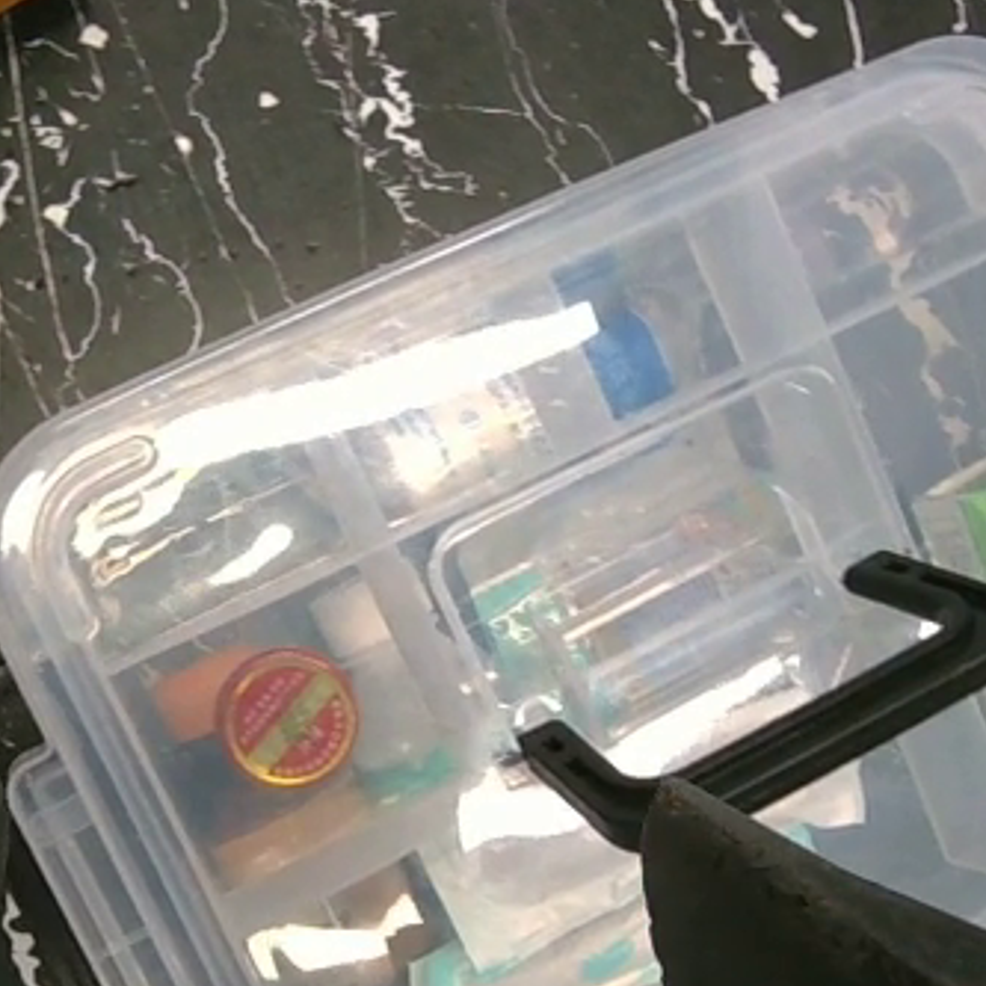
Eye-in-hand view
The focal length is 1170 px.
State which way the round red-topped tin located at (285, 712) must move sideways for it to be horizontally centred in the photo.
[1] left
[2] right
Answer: 2
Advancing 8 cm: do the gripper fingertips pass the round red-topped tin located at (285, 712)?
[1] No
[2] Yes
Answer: 2
